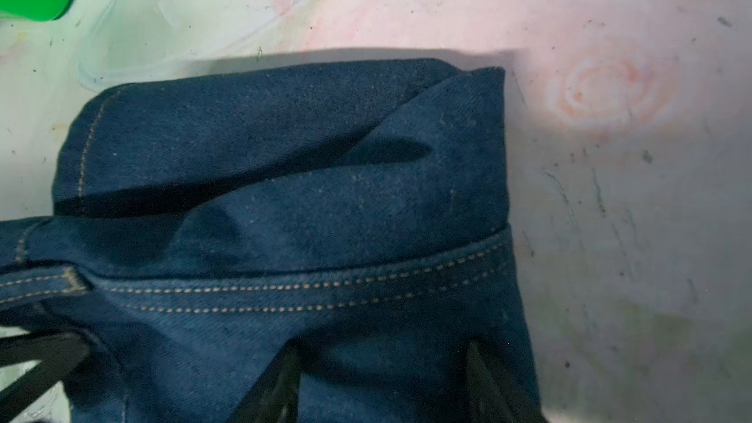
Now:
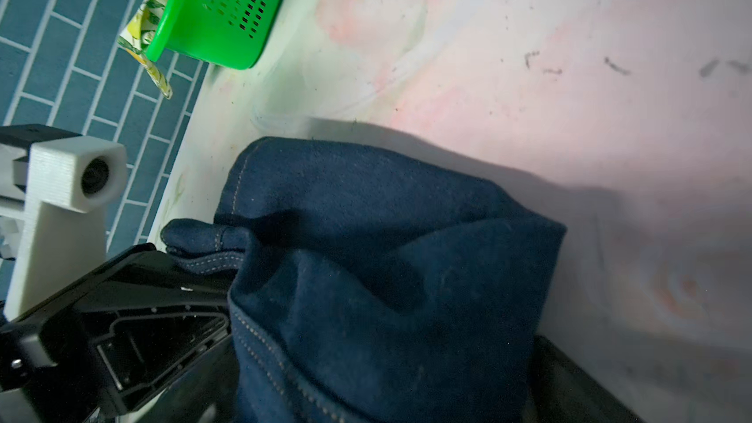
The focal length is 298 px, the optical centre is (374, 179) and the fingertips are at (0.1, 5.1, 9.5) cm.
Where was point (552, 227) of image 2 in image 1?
[498, 69]
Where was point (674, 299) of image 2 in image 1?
[571, 108]
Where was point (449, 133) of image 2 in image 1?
[377, 36]
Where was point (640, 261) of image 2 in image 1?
[547, 91]
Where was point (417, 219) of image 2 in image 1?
[360, 116]
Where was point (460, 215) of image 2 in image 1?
[405, 97]
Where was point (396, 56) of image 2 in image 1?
out of view
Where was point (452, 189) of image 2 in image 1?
[396, 73]
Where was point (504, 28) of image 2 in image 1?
out of view
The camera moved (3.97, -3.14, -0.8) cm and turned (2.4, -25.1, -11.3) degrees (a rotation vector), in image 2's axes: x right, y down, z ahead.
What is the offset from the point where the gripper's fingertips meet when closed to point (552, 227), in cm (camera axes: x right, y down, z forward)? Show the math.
In image 1: (498, 69)
Lens distortion: small
With the camera's turn undone = (498, 69) rotated by (-2.4, 25.1, 11.3) degrees = (726, 95)
Disparity in x = 726 − 552 = 174 px
Pixels from centre = 726 − 374 = 352 px
Depth = (focal length × move right − pixels from centre × move ahead) ÷ disparity = (298 × 3.97 − 352 × (-0.8)) ÷ 174 = (1183.06 − (-281.6)) ÷ 174 = 1464.66 ÷ 174 = 8.4 cm
Right of the camera ≈ 5.0 cm
Down from the camera ≈ 1.2 cm
Offset = (right, down, depth) − fingertips = (5.0, 1.2, 8.4) − (0.1, 5.1, 9.5) = (4.9, -3.9, -1.1) cm
Between the fingers? no
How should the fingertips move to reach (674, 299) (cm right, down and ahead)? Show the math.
In image 1: (571, 108)
Lens distortion: small
With the camera's turn undone = (571, 108) rotated by (-2.4, 25.1, 11.3) degrees = (876, 164)
Disparity in x = 876 − 674 = 202 px
Pixels from centre = 876 − 374 = 502 px
Depth = (focal length × move right − pixels from centre × move ahead) ÷ disparity = (298 × 3.97 − 502 × (-0.8)) ÷ 202 = (1183.06 − (-401.6)) ÷ 202 = 1584.66 ÷ 202 = 7.8 cm
Right of the camera ≈ 7.9 cm
Down from the camera ≈ 2.9 cm
Offset = (right, down, depth) − fingertips = (7.9, 2.9, 7.8) − (0.1, 5.1, 9.5) = (7.8, -2.2, -1.7) cm
Between the fingers? no
